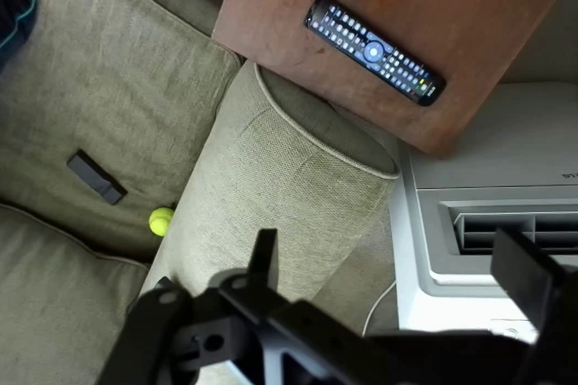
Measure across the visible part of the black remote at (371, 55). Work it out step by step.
True size ≈ 4.7 cm
Edge pixels: (364, 66), (384, 37)
Apparent size = √((384 − 364)² + (66 − 37)²) = 35 px
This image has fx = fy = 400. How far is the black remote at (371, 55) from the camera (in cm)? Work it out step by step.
Depth = focal length × true size ÷ apparent size = 400 × 4.7 ÷ 35 = 53.7 cm
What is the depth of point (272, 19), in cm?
57.7
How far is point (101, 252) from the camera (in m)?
0.904
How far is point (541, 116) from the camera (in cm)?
75.6
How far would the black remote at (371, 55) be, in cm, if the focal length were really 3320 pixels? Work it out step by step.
Depth = focal length × true size ÷ apparent size = 3320 × 4.7 ÷ 35 = 445.8 cm
